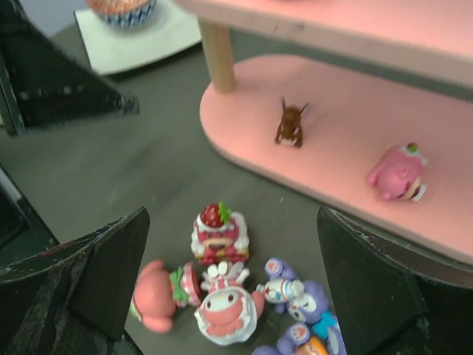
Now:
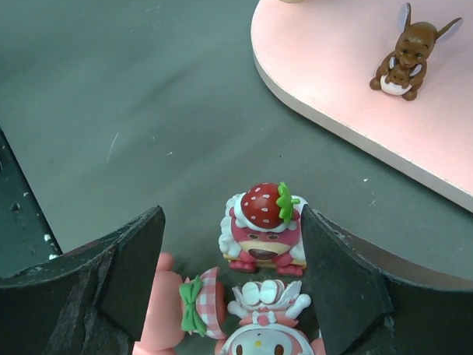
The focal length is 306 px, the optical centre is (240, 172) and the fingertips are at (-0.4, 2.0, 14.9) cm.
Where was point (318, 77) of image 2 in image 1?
[243, 139]
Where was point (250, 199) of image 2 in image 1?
[204, 213]
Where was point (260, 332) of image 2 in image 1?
[220, 291]
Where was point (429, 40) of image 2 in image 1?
[296, 115]
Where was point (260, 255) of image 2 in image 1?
[216, 249]
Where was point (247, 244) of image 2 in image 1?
[207, 242]
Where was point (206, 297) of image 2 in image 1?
[186, 277]
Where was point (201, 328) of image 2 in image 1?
[185, 296]
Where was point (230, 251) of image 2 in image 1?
[198, 250]
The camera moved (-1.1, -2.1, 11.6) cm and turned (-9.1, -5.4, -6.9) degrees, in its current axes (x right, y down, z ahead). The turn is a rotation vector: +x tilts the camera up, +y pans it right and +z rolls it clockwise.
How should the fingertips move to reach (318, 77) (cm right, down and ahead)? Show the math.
In image 1: (243, 139)
Lens distortion: small
Without the rotation = (243, 139) rotated by (9.1, 5.4, 6.9) degrees = (280, 91)
Parallax in x = 280 - 318 = -38 px
Pixels from centre = 280 - 240 = 40 px
Depth = (focal length · move right - pixels from centre · move ahead) / parallax = (306 · (-1.1) - 40 · 11.6) / (-38) = (-336.6 - 464) / (-38) = -800.6 / (-38) = 21.1 cm
Right of the camera = (x - centre x) · depth / focal length = (318 - 240) · 21.1 / 306 = 5.4 cm
Down from the camera = (y - centre y) · depth / focal length = (77 - 172) · 21.1 / 306 = -6.6 cm
From the fingertips = (right, down, depth) - fingertips = (5.4, -6.6, 21.1) - (-0.4, 2.0, 14.9) = (5.8, -8.6, 6.2) cm
Would the fingertips close on that exact spot? no
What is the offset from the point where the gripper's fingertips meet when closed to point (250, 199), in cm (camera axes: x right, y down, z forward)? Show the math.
In image 1: (204, 213)
Lens distortion: small
Without the rotation = (204, 213) rotated by (9.1, 5.4, 6.9) degrees = (231, 161)
Parallax in y = 161 - 199 = -38 px
Pixels from centre = 161 - 172 = -11 px
Depth = (focal length · move down - pixels from centre · move ahead) / parallax = (306 · (-2.1) - (-11) · 11.6) / (-38) = (-642.6 - (-127.6)) / (-38) = -515 / (-38) = 13.6 cm
Right of the camera = (x - centre x) · depth / focal length = (250 - 240) · 13.6 / 306 = 0.4 cm
Down from the camera = (y - centre y) · depth / focal length = (199 - 172) · 13.6 / 306 = 1.2 cm
From the fingertips = (right, down, depth) - fingertips = (0.4, 1.2, 13.6) - (-0.4, 2.0, 14.9) = (0.8, -0.8, -1.3) cm
Would the fingertips close on that exact spot? maybe
